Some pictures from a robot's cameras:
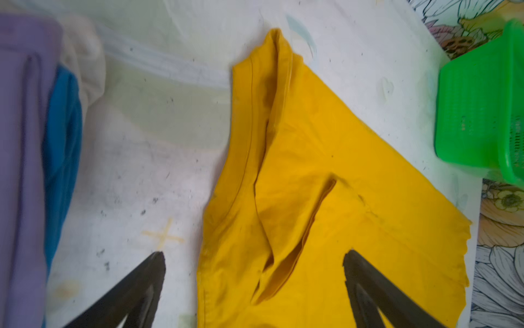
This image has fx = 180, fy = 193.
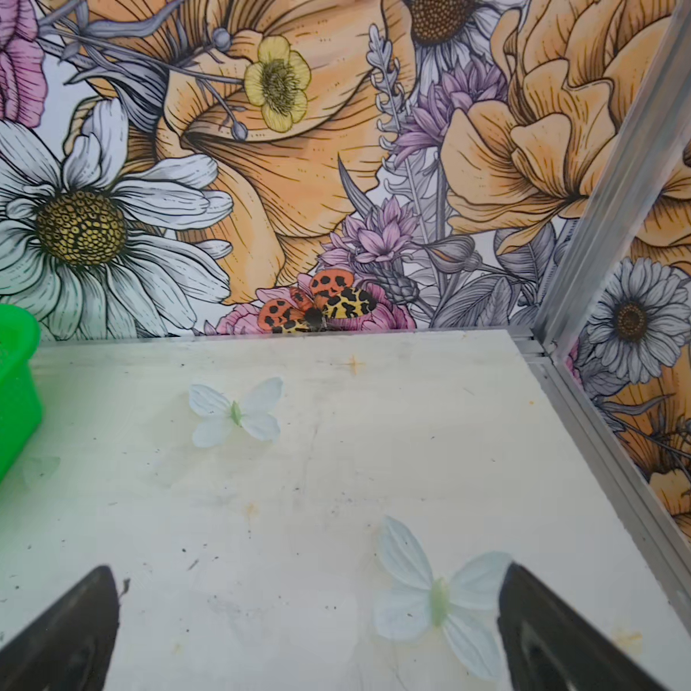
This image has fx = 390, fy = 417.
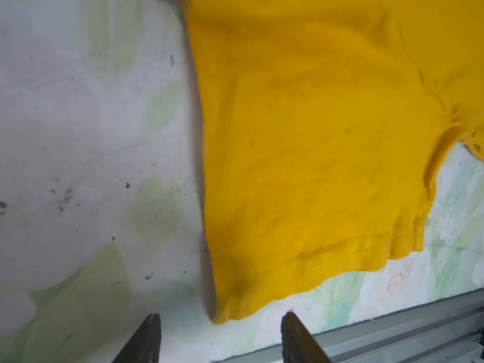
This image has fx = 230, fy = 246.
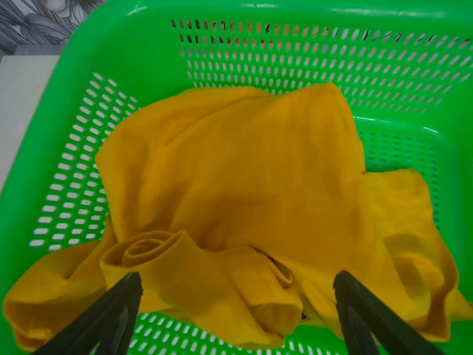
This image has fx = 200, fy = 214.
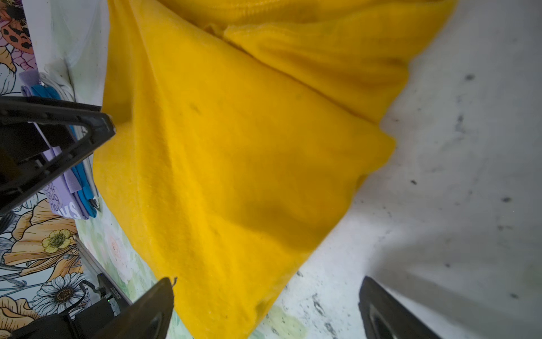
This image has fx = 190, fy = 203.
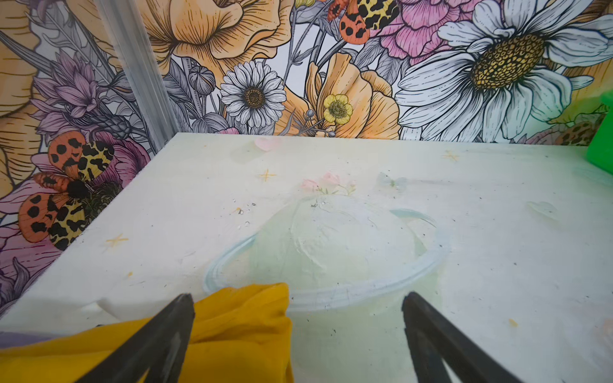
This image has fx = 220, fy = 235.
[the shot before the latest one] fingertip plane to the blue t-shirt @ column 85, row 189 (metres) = 0.234
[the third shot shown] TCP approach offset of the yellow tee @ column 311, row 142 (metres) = 0.051
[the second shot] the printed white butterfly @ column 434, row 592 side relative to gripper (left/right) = right
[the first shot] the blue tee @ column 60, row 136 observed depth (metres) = 0.096
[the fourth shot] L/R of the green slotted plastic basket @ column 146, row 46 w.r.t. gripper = left
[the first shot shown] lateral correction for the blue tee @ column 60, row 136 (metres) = 0.101 to the left
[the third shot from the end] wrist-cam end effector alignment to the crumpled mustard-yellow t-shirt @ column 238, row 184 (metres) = 0.002 to the right / 0.007 up
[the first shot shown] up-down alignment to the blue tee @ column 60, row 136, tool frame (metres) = 0.054 up
